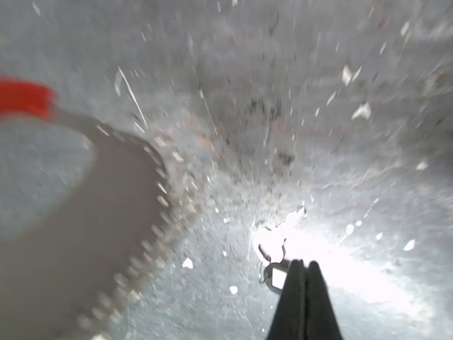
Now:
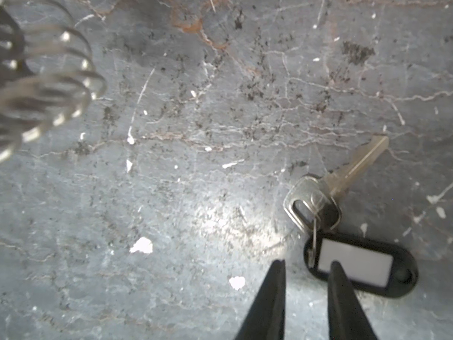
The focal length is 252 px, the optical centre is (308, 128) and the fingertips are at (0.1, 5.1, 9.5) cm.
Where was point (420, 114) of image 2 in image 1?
[321, 196]
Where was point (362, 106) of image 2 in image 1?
[290, 190]
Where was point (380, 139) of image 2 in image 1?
[300, 210]
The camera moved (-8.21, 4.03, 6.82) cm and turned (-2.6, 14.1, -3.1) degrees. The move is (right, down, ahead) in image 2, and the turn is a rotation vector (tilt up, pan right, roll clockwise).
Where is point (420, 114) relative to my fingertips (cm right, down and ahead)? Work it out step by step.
Match in image 1: (321, 196)
Lens distortion: small
With the camera's turn undone = (321, 196) rotated by (2.6, -14.1, 3.1) degrees = (255, 184)
Parallax in x = 255 − 420 = -165 px
Pixels from centre = 255 − 308 = -53 px
Depth = (focal length × move right − pixels from centre × move ahead) ÷ parallax = (252 × (-8.21) − (-53) × 6.82) ÷ (-165) = (-2068.92 − (-361.46)) ÷ (-165) = -1707.46 ÷ (-165) = 10.3 cm
Right of the camera = (x − centre x) × depth ÷ focal length = (420 − 308) × 10.3 ÷ 252 = 4.6 cm
Down from the camera = (y − centre y) × depth ÷ focal length = (114 − 128) × 10.3 ÷ 252 = -0.6 cm
Offset = (right, down, depth) − fingertips = (4.6, -0.6, 10.3) − (0.1, 5.1, 9.5) = (4.5, -5.7, 0.8) cm
Between the fingers? no
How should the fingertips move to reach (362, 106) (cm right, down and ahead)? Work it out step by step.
Match in image 1: (290, 190)
Lens distortion: small
With the camera's turn undone = (290, 190) rotated by (2.6, -14.1, 3.1) degrees = (223, 178)
Parallax in x = 223 − 362 = -139 px
Pixels from centre = 223 − 308 = -85 px
Depth = (focal length × move right − pixels from centre × move ahead) ÷ parallax = (252 × (-8.21) − (-85) × 6.82) ÷ (-139) = (-2068.92 − (-579.7)) ÷ (-139) = -1489.22 ÷ (-139) = 10.7 cm
Right of the camera = (x − centre x) × depth ÷ focal length = (362 − 308) × 10.7 ÷ 252 = 2.3 cm
Down from the camera = (y − centre y) × depth ÷ focal length = (106 − 128) × 10.7 ÷ 252 = -0.9 cm
Offset = (right, down, depth) − fingertips = (2.3, -0.9, 10.7) − (0.1, 5.1, 9.5) = (2.2, -6.0, 1.2) cm
Between the fingers? no
